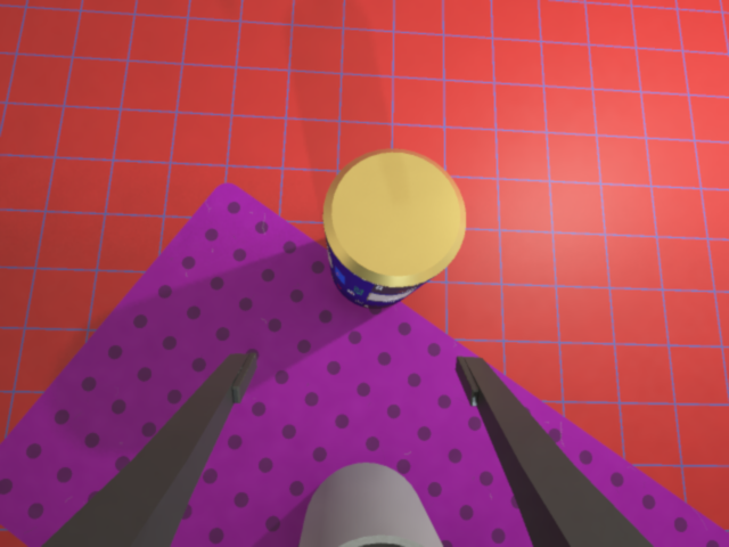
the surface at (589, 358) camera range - 29.3 centimetres
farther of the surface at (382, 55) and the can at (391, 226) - the surface at (382, 55)
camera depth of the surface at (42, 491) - 25.7 centimetres
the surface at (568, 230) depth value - 31.0 centimetres
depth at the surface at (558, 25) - 34.3 centimetres
